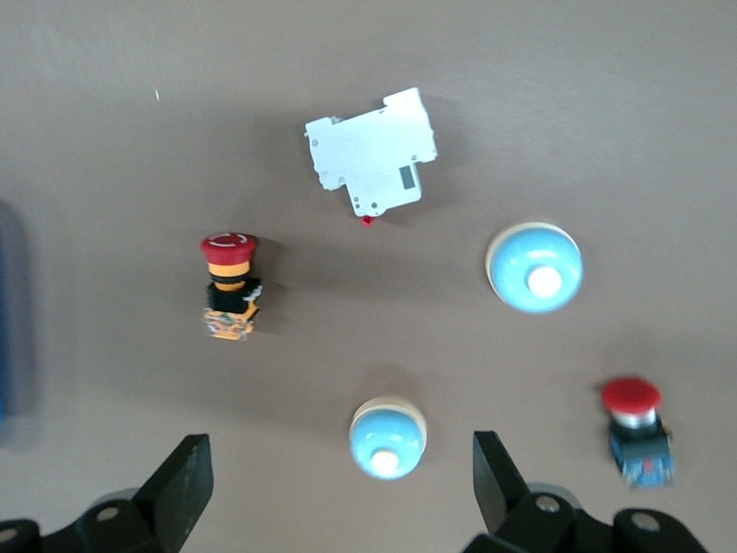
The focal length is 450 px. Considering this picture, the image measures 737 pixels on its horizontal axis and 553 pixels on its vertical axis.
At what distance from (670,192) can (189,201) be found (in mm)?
342

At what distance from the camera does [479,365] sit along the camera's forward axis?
0.352m

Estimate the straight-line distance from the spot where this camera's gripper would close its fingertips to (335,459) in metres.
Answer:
0.257

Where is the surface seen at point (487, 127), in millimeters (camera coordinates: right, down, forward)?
(78, -101, 297)

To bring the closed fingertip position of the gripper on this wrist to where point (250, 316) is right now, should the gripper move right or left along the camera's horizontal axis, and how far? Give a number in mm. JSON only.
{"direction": "left", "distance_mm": 82}

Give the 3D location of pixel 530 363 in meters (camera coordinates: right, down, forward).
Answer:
(0.123, 0.066, 0.345)

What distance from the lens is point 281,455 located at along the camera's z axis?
0.406 metres

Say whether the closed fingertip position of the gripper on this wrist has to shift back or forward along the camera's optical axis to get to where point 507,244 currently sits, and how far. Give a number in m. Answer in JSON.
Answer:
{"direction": "forward", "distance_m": 0.138}

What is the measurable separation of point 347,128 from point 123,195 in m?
0.195

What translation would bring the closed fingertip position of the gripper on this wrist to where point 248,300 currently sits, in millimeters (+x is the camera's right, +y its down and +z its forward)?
(-81, -44, 169)

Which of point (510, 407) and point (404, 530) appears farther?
point (404, 530)

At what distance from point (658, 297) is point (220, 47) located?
35.3 cm

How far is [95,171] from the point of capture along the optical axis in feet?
1.128

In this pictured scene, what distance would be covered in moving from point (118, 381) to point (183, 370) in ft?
0.227

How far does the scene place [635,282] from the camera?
1.032 feet

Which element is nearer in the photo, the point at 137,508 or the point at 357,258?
the point at 137,508

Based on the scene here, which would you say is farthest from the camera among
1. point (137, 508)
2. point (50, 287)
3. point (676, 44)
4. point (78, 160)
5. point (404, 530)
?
point (404, 530)

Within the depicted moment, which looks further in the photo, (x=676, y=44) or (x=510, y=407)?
(x=510, y=407)

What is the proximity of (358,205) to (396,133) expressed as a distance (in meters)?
0.051

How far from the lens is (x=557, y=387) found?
1.143 ft

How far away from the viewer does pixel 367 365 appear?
36.5 centimetres

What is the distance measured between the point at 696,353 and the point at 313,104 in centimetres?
32.9

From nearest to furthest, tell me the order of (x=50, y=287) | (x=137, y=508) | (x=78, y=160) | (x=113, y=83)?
(x=137, y=508)
(x=113, y=83)
(x=78, y=160)
(x=50, y=287)

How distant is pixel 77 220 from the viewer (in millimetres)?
359

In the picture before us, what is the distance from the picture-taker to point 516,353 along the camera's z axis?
344mm

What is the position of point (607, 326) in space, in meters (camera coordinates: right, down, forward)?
(0.175, 0.036, 0.327)

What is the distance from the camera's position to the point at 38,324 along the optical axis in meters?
0.396
